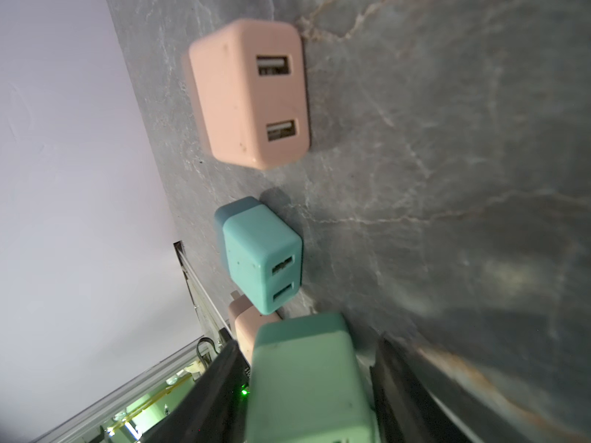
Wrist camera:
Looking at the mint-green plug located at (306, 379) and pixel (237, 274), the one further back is pixel (237, 274).
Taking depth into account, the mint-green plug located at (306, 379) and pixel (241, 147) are 7.7cm apart.
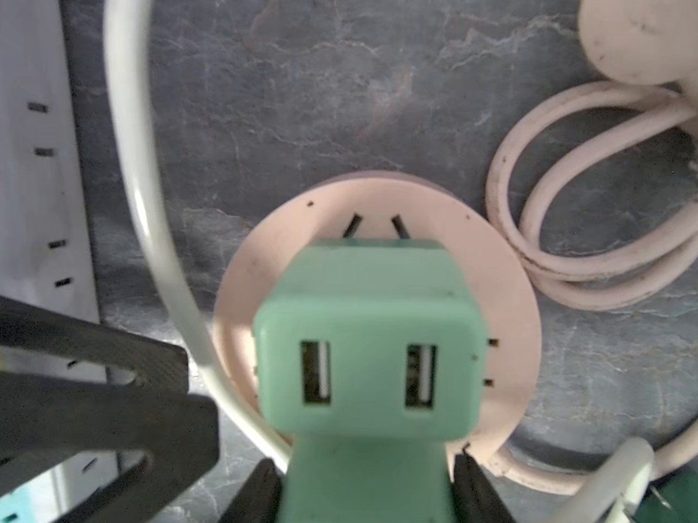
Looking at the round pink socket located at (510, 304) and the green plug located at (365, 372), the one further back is the round pink socket.
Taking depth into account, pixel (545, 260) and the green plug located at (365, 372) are 8.7cm apart.
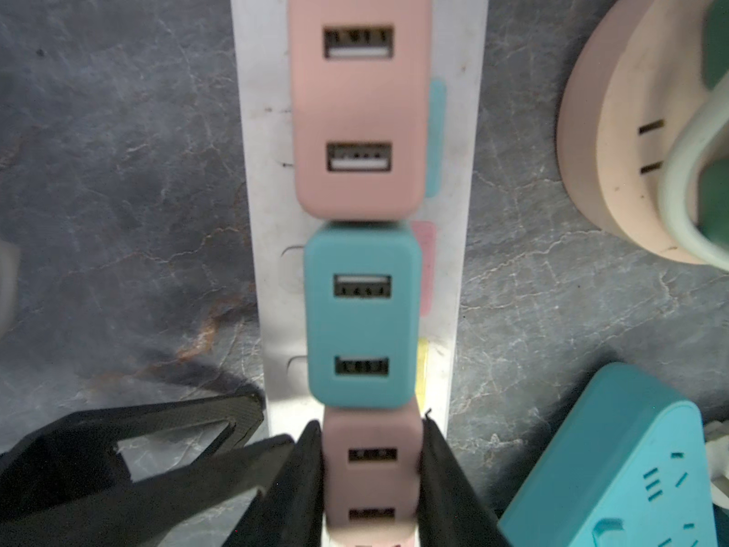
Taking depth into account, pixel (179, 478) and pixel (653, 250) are 17.6cm apart.
